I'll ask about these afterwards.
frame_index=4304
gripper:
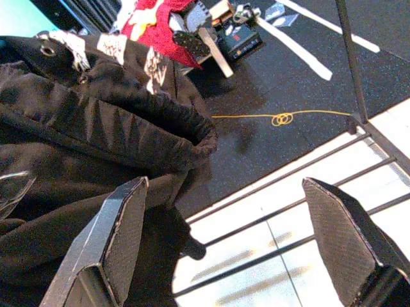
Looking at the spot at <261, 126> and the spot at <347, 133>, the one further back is the spot at <261, 126>.
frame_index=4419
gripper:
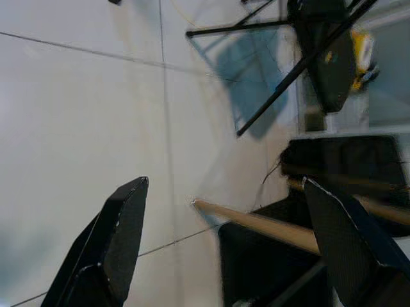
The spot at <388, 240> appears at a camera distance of 70 millimeters.
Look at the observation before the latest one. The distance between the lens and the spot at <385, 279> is 67 millimeters.
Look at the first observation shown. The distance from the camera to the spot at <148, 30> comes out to 1237 millimeters.
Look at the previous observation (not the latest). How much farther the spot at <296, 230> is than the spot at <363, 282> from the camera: 748 millimeters.
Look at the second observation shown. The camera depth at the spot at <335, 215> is 87 millimeters.
